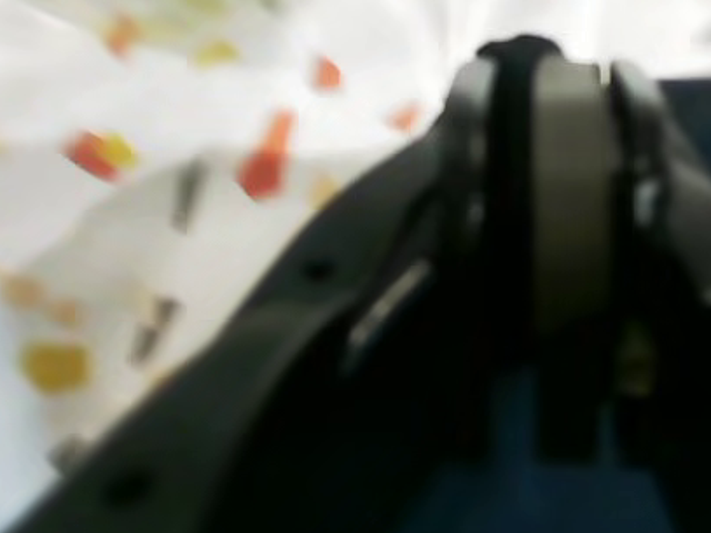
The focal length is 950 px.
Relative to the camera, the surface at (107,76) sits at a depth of 0.213m.
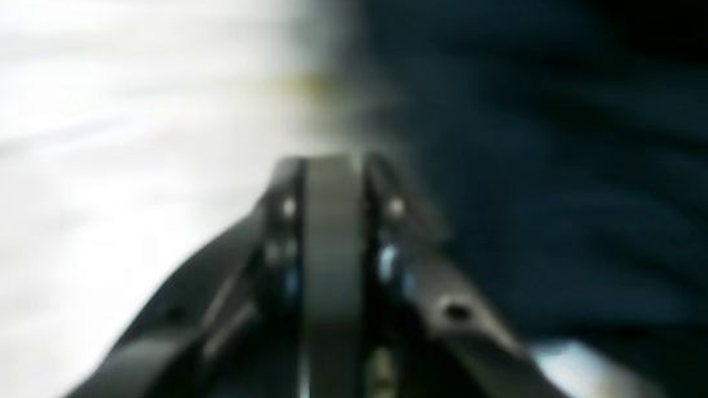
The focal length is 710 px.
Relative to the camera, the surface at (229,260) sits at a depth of 0.096m.
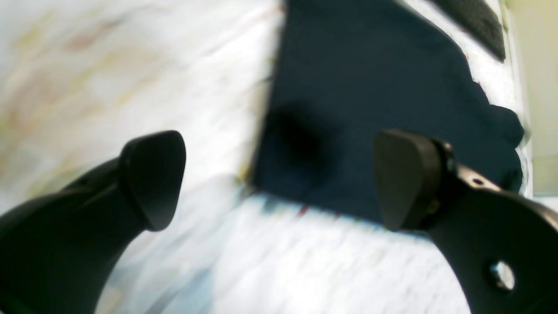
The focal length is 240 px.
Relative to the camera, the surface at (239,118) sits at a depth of 0.192m.
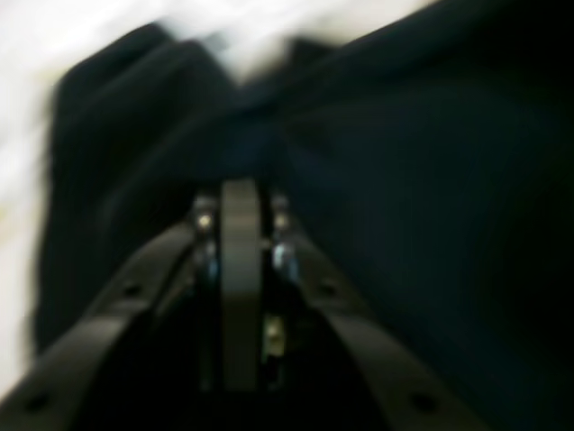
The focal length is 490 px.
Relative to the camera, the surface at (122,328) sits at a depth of 0.073m.
